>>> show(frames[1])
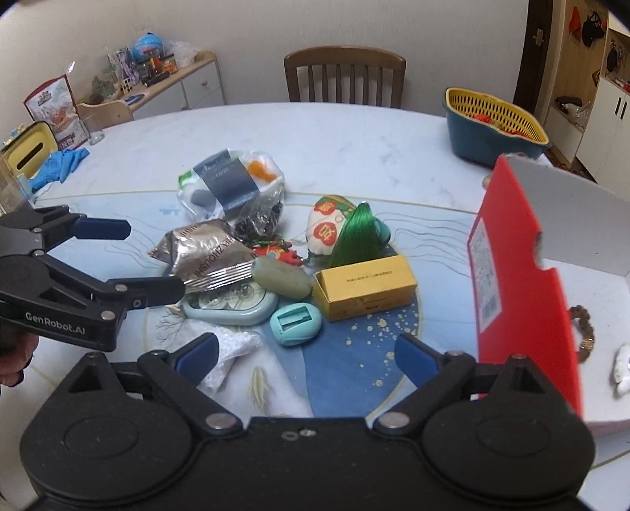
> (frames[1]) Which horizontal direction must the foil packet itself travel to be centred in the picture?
right
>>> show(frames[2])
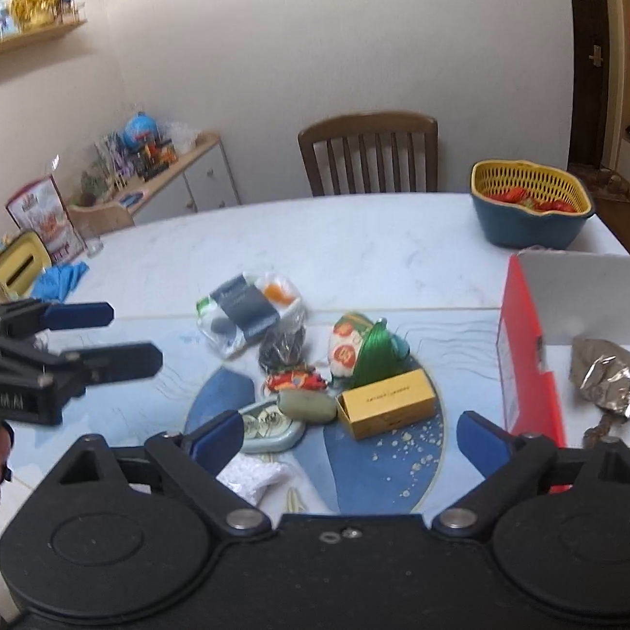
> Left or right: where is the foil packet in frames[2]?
right
